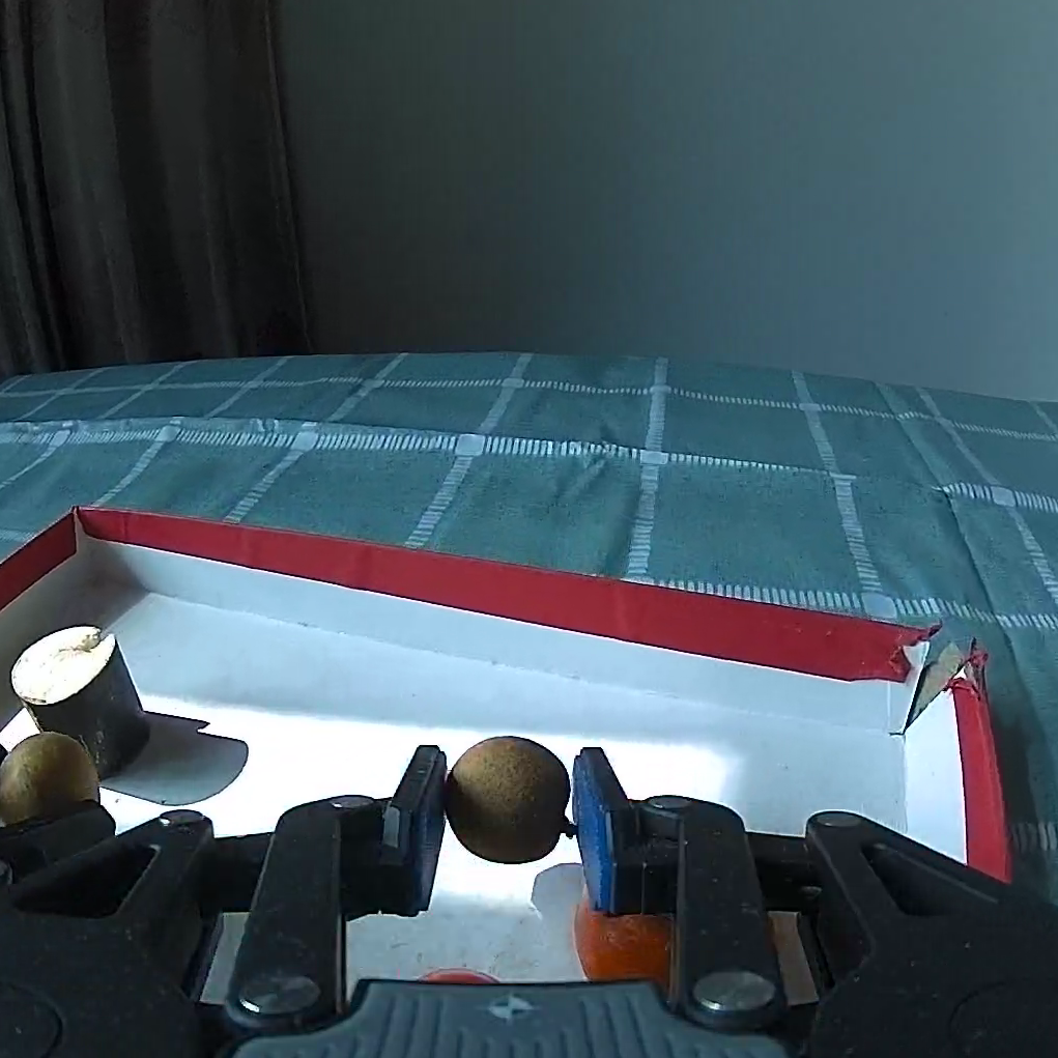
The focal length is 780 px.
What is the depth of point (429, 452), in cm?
38.3
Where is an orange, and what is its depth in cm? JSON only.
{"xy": [620, 940], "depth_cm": 12.6}
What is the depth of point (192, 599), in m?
0.278
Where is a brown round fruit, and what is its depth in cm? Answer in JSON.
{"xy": [510, 799], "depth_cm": 12.9}
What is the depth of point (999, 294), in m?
0.753
